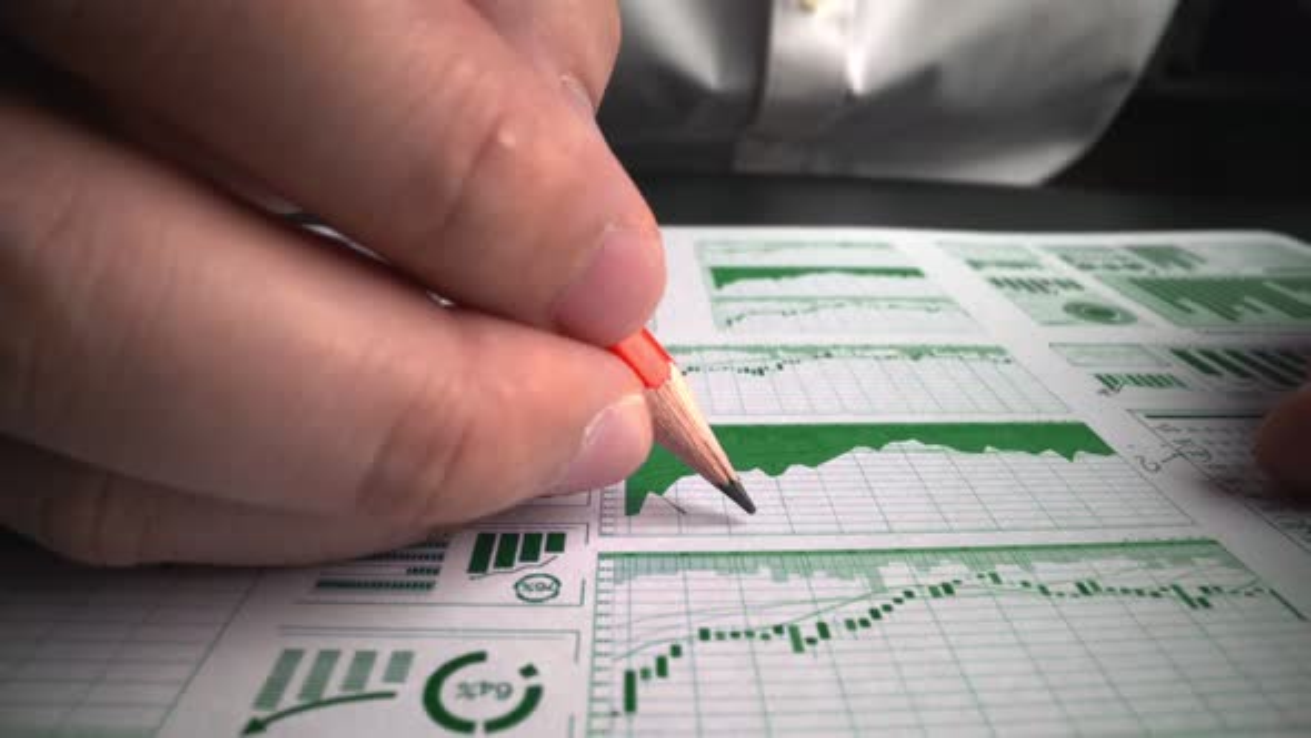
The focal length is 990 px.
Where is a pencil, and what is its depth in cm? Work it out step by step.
Position in the image: (681, 416)
Edge pixels: (629, 336), (752, 514)
Span in pixels = sqrt((752 - 629)^2 + (514 - 336)^2) = 216 px
Actual span: about 2.7 cm
Distance = focal length * actual span / span in pixels = 990 * 2.7 / 216 = 12.4 cm
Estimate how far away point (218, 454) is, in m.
0.095
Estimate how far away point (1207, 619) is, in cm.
11.4
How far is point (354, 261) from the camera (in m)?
0.102
